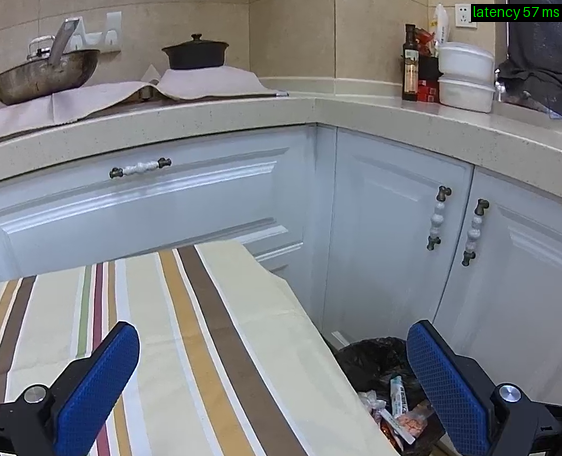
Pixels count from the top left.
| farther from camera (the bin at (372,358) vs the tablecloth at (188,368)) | The bin. |
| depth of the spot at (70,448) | 55 millimetres. |
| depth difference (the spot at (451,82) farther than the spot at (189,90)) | 131 millimetres. |
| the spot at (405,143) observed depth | 557 millimetres. |
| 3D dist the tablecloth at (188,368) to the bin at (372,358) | 462 millimetres. |
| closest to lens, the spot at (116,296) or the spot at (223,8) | The spot at (116,296). |
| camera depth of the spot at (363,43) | 818 millimetres. |
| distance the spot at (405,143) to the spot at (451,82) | 435 millimetres. |
